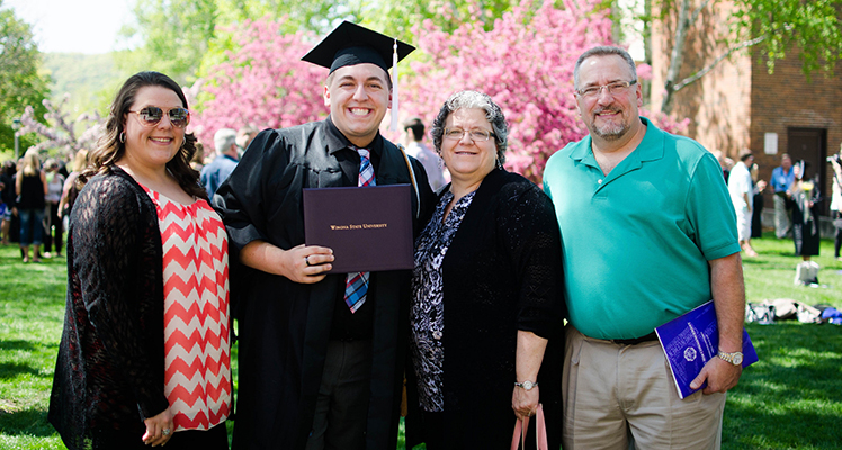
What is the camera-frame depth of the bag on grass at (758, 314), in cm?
709.4
